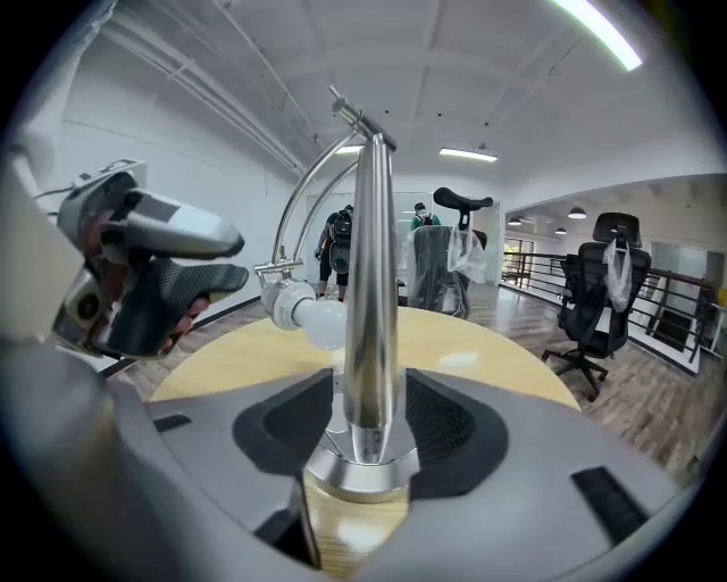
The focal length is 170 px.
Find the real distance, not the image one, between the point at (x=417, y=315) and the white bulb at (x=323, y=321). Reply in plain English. Straight-line distance, the point at (x=417, y=315) to the white bulb at (x=323, y=321): 33.4 cm.
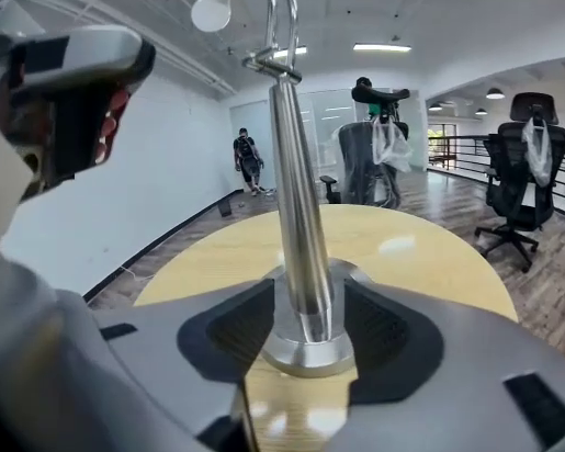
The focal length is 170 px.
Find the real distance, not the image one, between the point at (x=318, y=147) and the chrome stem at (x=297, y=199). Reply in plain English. Straight-line distance, the point at (x=318, y=147) to the chrome stem at (x=297, y=199): 422.5 cm.
